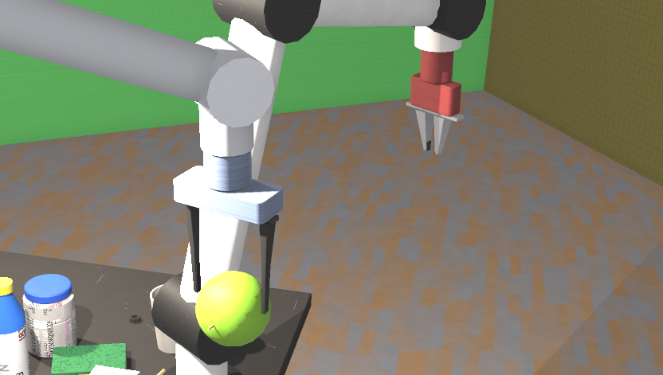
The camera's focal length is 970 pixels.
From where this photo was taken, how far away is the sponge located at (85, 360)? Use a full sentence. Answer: The estimated depth of the sponge located at (85, 360) from the camera is 1.47m.
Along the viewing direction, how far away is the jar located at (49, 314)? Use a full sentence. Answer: Along the camera's viewing axis, the jar located at (49, 314) is 1.48m out.
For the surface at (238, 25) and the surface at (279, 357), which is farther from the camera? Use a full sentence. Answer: In this photo, of the surface at (238, 25) and the surface at (279, 357), the more distant one is the surface at (279, 357).
